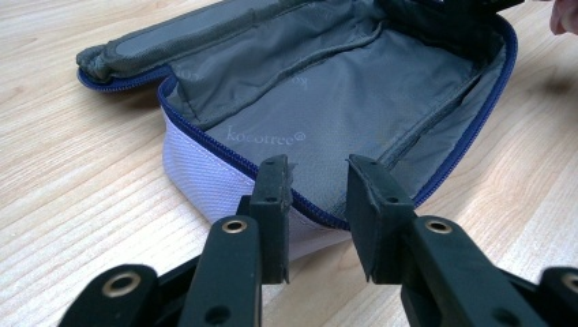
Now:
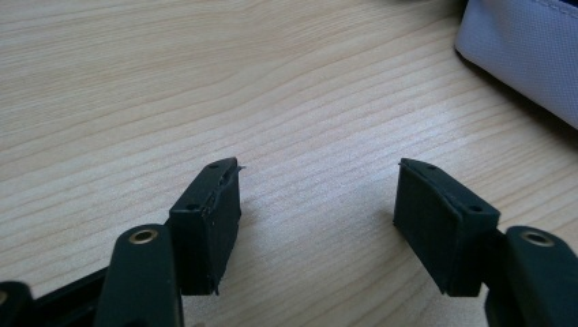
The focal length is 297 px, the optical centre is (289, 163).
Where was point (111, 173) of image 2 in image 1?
out of view
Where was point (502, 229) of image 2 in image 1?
on the gripper
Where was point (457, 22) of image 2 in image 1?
hidden
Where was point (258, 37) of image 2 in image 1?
out of view
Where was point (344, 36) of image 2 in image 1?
[60, 172]
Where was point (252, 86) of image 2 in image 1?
out of view
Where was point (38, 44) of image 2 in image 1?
out of view
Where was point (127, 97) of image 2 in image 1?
out of view
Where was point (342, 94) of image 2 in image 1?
[37, 248]
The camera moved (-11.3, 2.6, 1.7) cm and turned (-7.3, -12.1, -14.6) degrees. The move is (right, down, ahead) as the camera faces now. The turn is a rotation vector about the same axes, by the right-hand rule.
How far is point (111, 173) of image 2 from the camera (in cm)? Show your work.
In image 1: out of view, so can't triangulate
Depth by eye ≈ 11.9 cm
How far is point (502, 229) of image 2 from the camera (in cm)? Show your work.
In image 1: it moves with the camera, so can't triangulate
Depth by eye ≈ 10.8 cm
